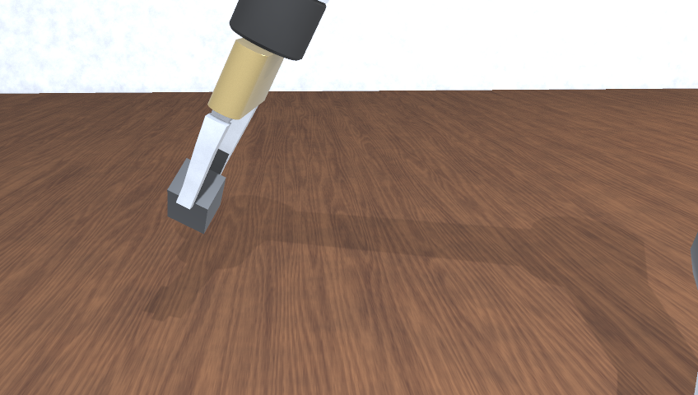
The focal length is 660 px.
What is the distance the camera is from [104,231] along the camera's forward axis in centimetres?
110.3

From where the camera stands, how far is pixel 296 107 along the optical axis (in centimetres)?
271.1

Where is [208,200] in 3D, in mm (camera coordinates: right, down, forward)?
(-128, 3, 601)

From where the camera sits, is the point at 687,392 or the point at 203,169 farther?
the point at 687,392

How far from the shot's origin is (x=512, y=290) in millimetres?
863

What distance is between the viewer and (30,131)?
2110 mm

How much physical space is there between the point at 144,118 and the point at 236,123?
1836 millimetres

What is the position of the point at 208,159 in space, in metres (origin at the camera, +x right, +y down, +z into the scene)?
(-0.119, -0.032, 0.557)

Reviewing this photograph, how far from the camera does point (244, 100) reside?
545 mm

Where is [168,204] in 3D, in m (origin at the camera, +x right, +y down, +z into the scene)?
(-0.173, 0.007, 0.629)

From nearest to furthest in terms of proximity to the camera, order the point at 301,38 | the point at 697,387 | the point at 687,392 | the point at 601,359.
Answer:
the point at 697,387 < the point at 301,38 < the point at 687,392 < the point at 601,359

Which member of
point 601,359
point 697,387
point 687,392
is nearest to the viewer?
point 697,387

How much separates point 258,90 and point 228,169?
1.013m

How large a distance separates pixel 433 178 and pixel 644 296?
682 millimetres

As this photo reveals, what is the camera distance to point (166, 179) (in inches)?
57.70

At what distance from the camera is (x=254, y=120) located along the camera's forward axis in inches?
92.41

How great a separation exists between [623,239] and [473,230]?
240mm

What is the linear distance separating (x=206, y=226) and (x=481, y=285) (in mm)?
403

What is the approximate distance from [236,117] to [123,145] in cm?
143.6

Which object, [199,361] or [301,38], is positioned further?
[199,361]

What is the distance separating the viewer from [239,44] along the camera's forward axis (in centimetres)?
52.8

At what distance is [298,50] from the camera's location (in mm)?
573
